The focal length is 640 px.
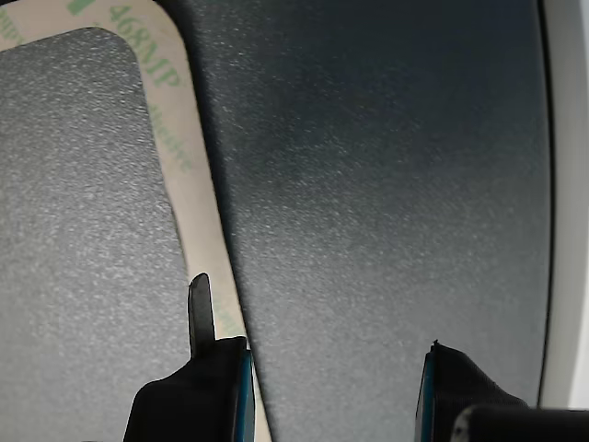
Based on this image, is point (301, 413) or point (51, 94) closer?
point (51, 94)

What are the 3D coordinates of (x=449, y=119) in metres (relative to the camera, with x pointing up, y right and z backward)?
(0.027, 0.034, -0.145)

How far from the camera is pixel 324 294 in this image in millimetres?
162

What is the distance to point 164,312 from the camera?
159 mm

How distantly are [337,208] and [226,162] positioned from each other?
2.9 centimetres

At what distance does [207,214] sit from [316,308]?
3.9 centimetres

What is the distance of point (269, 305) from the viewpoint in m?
0.161

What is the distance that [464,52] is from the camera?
13.8cm

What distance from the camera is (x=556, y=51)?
139 mm

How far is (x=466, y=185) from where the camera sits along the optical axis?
0.153 metres

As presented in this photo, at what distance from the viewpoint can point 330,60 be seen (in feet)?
0.444

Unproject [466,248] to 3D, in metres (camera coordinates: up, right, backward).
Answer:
(-0.003, 0.042, -0.160)

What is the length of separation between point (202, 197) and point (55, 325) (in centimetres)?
5.6

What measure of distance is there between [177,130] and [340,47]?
40mm

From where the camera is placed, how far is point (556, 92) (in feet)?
0.473

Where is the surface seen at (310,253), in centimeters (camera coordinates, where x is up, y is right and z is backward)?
(-0.4, 0.1, -15.6)

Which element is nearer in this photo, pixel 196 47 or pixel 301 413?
pixel 196 47

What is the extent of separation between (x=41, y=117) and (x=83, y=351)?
0.217 ft

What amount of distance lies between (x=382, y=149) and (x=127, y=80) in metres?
0.061

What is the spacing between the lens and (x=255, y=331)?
16.5 cm
